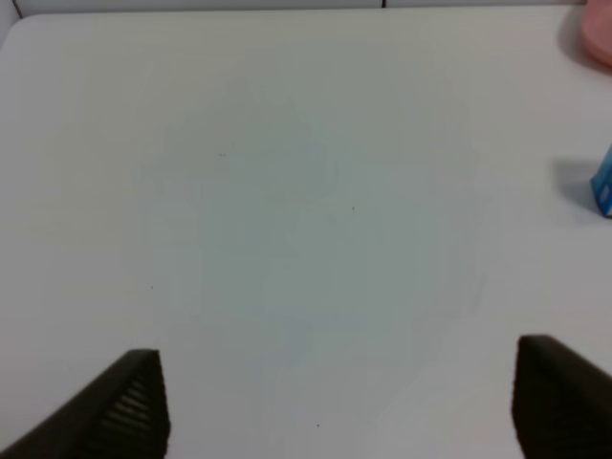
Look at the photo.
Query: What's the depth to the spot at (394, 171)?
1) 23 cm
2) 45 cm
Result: 2)
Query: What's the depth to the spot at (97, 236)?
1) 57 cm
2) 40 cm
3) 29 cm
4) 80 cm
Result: 2)
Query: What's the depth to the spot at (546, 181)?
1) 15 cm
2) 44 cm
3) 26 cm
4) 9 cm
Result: 2)
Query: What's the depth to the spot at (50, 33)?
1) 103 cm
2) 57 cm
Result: 2)
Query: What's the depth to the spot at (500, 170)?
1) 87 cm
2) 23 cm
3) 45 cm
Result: 3)
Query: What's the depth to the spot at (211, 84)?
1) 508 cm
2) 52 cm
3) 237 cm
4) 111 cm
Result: 2)
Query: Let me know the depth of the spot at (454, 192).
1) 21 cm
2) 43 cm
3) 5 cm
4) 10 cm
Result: 2)
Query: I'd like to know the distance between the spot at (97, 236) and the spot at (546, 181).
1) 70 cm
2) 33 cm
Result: 2)
